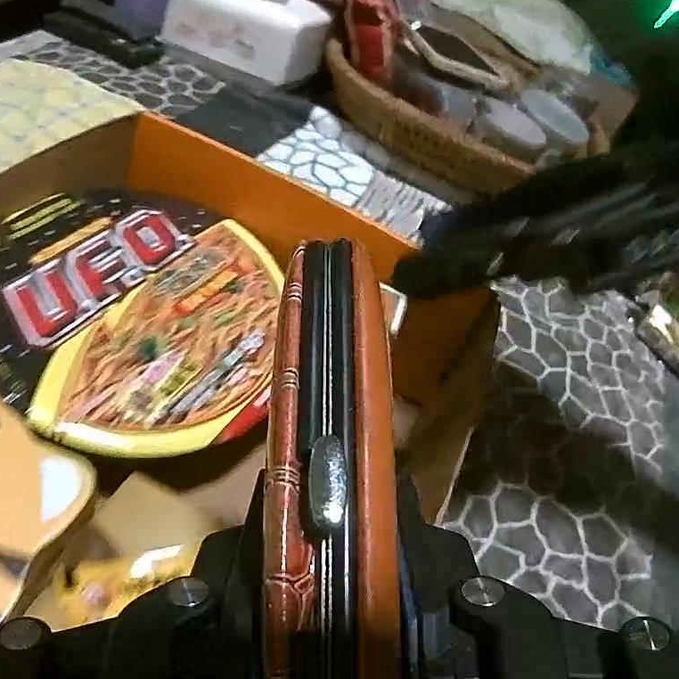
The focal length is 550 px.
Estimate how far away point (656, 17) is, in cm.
12.3
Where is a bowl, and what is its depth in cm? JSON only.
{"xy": [132, 336], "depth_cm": 23.3}
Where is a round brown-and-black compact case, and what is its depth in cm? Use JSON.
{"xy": [332, 487], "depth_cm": 8.9}
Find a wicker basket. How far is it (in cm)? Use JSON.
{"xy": [426, 122], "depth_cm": 44.2}
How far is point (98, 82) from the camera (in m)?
0.474
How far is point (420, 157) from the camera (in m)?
0.479
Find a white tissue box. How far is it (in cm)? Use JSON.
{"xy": [248, 24], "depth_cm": 48.3}
